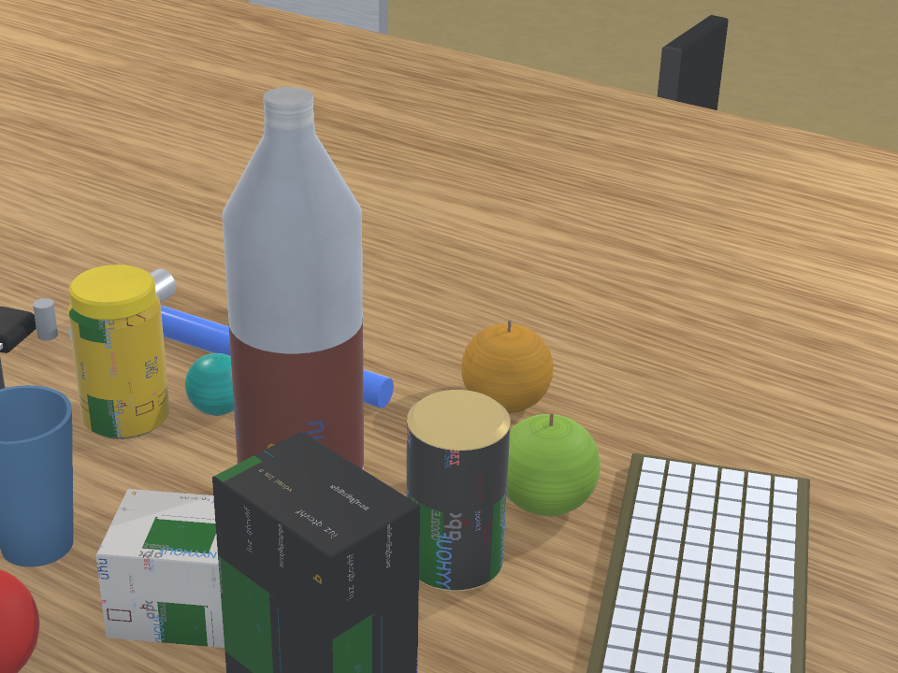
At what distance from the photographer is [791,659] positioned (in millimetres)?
899

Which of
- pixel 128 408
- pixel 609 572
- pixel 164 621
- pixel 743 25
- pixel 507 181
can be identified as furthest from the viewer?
pixel 743 25

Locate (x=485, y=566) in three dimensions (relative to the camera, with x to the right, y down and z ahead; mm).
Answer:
(24, 152, 960)

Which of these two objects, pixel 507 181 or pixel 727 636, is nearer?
pixel 727 636

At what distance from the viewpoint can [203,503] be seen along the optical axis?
0.93 meters

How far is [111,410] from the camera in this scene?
42.88 inches

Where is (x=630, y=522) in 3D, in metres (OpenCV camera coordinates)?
(0.125, 0.129, 1.013)

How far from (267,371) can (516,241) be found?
1.711 ft

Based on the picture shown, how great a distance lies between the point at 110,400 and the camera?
1084 mm

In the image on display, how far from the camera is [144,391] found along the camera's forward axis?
1.09 meters

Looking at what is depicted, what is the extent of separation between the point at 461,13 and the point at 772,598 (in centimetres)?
390.8

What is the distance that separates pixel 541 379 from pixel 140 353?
30.2 centimetres

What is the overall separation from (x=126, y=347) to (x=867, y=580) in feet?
1.79

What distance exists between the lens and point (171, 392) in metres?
1.17

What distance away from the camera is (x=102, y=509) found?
1034 millimetres

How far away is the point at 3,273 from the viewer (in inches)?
52.42

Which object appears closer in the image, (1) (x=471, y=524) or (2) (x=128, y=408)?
(1) (x=471, y=524)
